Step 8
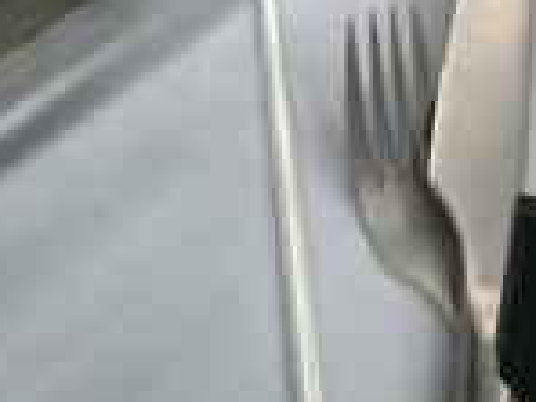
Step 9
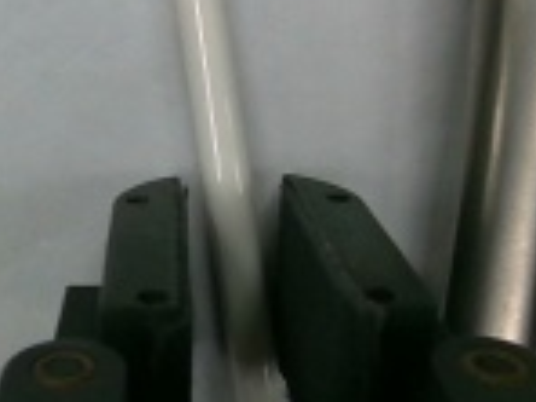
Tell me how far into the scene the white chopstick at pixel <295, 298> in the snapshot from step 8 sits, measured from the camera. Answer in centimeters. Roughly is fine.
Approx. 18 cm.

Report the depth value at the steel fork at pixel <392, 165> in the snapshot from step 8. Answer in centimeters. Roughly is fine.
Approx. 19 cm.

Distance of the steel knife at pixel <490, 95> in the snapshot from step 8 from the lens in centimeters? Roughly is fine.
Approx. 18 cm.

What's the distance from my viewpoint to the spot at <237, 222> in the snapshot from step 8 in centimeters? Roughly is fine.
Approx. 18 cm.

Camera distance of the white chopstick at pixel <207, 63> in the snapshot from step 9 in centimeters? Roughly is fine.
Approx. 10 cm.

